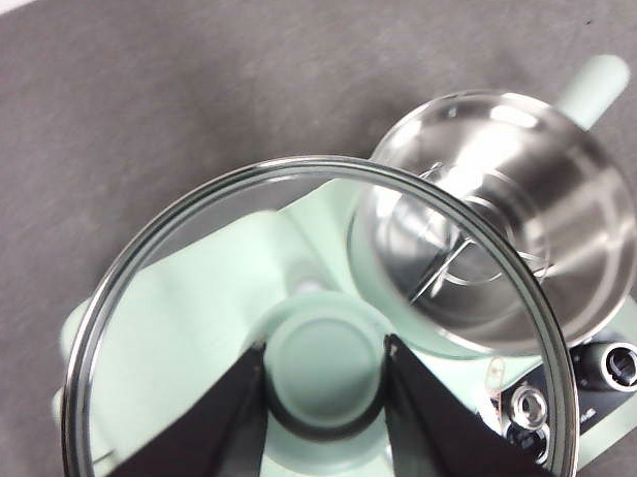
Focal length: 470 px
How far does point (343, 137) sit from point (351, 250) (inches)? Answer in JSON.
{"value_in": 5.3}
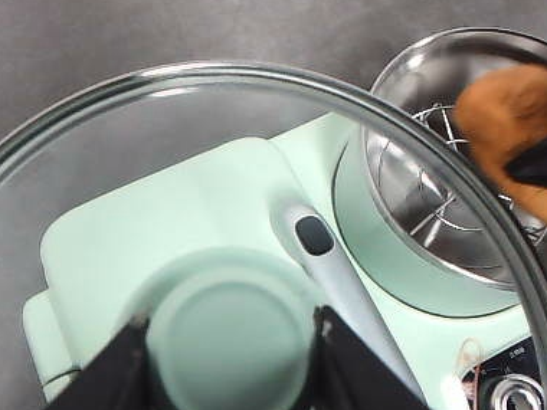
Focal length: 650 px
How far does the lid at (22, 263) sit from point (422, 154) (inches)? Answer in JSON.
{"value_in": 14.3}
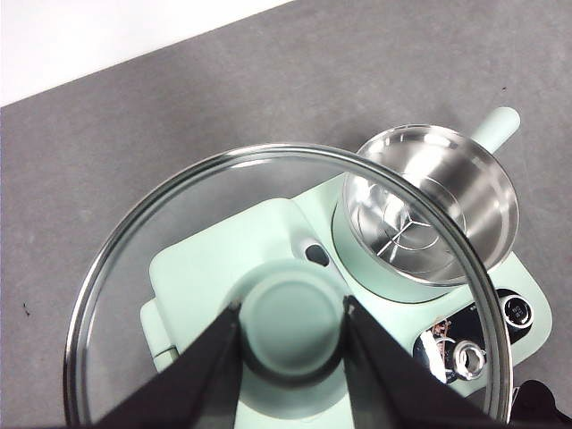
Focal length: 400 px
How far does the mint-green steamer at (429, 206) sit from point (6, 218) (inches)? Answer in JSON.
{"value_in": 20.1}
